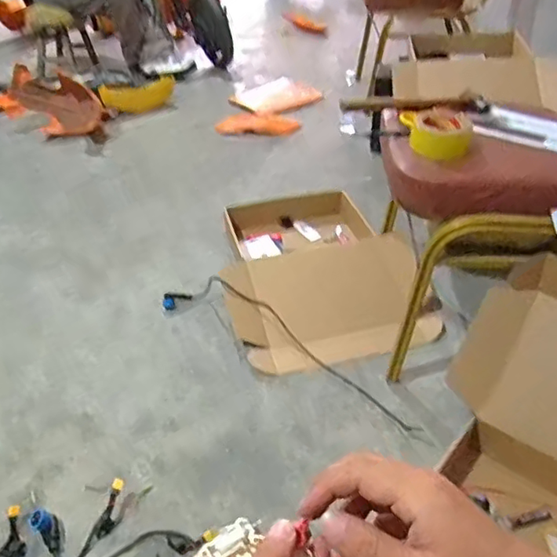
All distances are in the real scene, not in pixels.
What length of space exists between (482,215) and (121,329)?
0.858 meters

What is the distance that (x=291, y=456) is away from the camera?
108.1cm

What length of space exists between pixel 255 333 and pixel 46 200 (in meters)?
0.984

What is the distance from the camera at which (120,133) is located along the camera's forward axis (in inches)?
87.15

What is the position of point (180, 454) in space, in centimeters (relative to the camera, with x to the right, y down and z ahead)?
(-18.7, 33.5, 110.2)

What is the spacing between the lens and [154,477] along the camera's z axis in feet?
3.462

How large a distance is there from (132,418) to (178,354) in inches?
7.42

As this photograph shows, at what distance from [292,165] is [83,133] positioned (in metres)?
0.820

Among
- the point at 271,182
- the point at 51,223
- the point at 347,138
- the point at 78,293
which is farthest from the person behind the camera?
the point at 347,138

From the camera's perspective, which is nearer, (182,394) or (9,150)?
(182,394)

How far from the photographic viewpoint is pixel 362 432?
3.656 ft

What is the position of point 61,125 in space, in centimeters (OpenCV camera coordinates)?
(-83.7, -59.2, 223.6)

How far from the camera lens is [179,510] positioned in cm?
100.9

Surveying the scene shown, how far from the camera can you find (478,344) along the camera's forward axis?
1070mm

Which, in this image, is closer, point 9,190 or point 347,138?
point 9,190

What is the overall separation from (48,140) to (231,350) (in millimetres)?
1361

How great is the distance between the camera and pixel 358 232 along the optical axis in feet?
5.593

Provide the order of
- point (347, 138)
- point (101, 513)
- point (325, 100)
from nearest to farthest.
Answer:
1. point (101, 513)
2. point (347, 138)
3. point (325, 100)

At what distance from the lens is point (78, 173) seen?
6.626 ft

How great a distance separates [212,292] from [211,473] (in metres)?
0.491

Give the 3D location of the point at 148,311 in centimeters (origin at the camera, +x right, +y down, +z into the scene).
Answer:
(-32.0, 8.2, 142.9)

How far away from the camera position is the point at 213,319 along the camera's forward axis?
54.67 inches

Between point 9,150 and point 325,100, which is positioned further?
point 325,100
